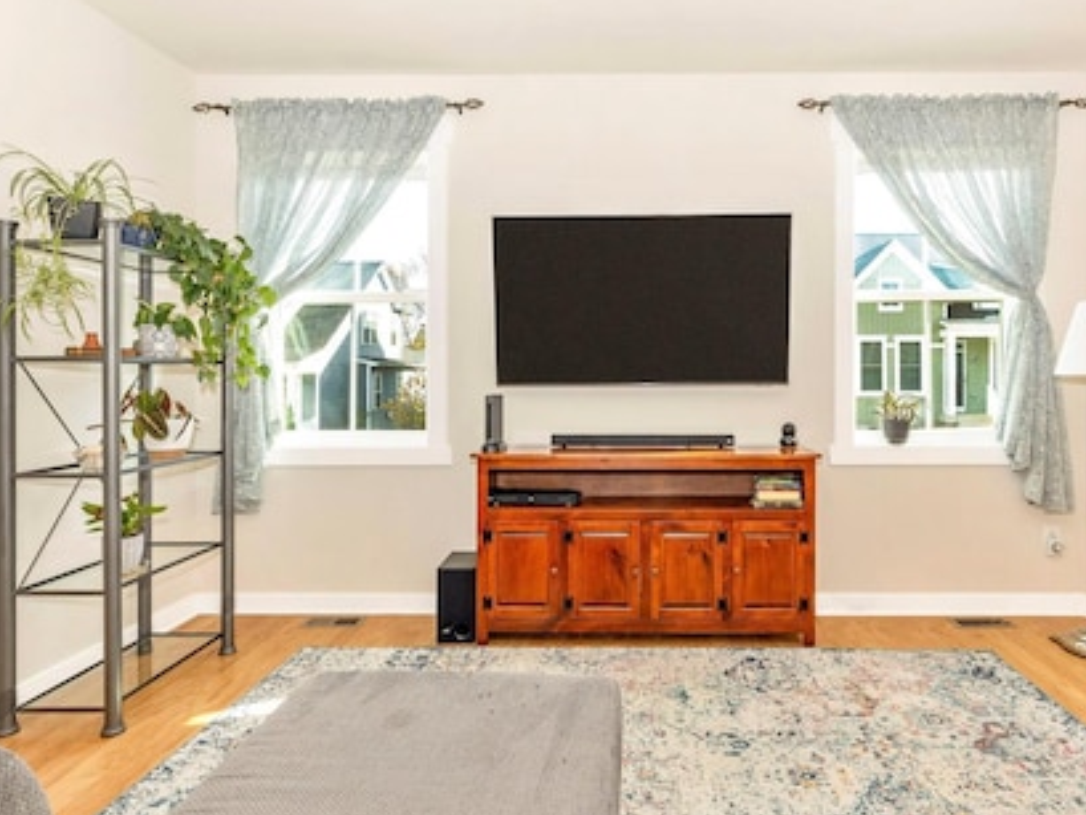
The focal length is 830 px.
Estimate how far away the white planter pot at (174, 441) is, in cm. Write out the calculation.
Edge pixels: (150, 456), (198, 422)
True size ~ 23.0 cm
Apparent size = sqrt((198 - 150)**2 + (456 - 422)**2) = 59 px
Depth = focal length * true size / apparent size = 830 * 23.0 / 59 = 323.6 cm
